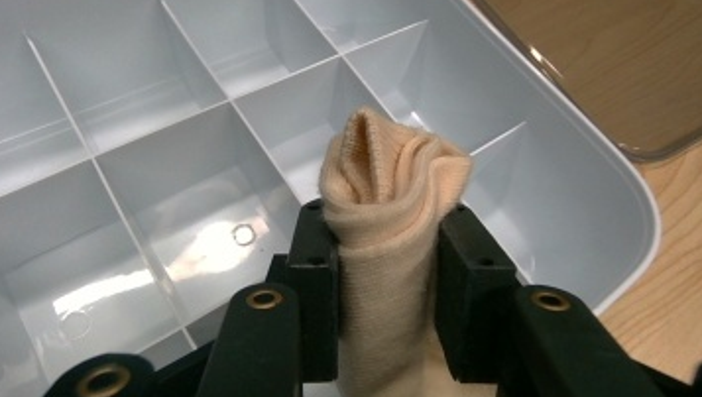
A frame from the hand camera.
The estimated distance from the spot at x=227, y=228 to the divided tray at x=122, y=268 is 2.1 inches.
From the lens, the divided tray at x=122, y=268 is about 7.9 inches away.
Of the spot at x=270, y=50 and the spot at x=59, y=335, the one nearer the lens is the spot at x=59, y=335.
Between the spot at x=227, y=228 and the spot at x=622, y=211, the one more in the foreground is the spot at x=622, y=211.
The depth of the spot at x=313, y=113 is 9.5 inches.
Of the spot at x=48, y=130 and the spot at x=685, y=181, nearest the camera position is the spot at x=48, y=130.
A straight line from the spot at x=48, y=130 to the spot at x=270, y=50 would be 5.3 inches long.
